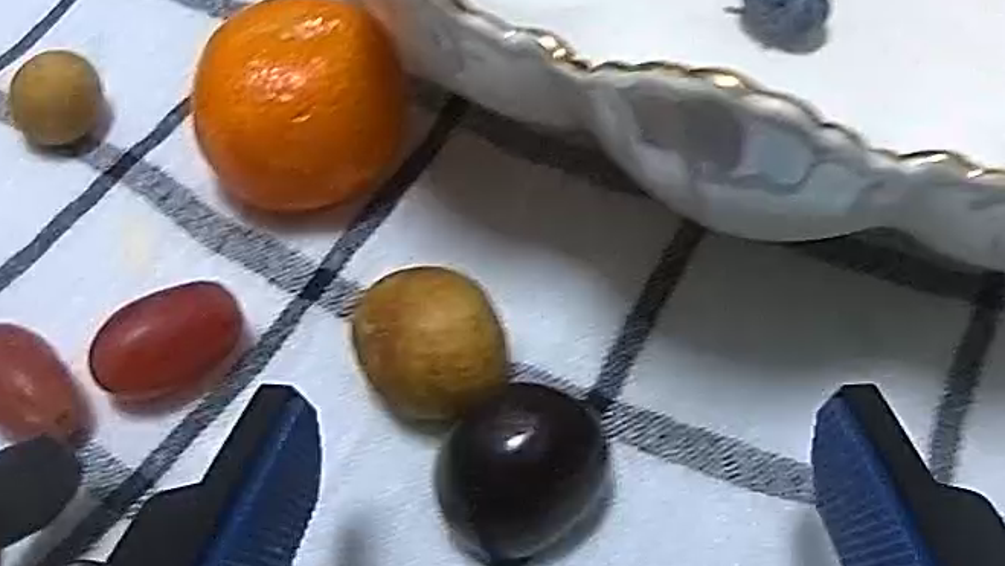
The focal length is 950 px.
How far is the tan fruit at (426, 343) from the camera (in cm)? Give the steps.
Physical size ≈ 2.4 cm
Opposite edges: (363, 375), (496, 309)
Size in the image = √((496 - 363)² + (375 - 309)²) = 148 px
Depth = focal length · physical size / size in the image = 950 · 2.4 / 148 = 15.4 cm
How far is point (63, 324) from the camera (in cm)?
16.7
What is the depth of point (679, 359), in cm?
16.7
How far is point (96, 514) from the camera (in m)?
0.141
